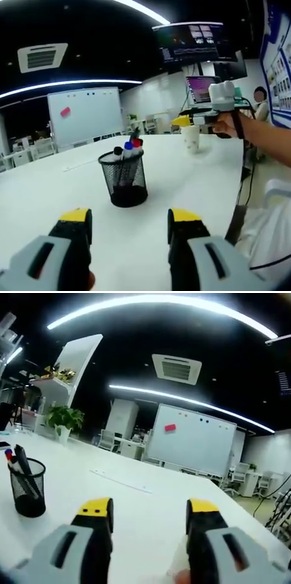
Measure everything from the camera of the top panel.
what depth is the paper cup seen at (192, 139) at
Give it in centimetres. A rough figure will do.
45 centimetres
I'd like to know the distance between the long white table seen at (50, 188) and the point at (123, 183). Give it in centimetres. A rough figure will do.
30 centimetres
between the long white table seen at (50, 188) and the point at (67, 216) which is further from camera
the long white table seen at (50, 188)
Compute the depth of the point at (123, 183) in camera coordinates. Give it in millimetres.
221 millimetres
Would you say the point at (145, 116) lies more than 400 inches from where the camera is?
no
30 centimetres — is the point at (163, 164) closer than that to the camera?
no
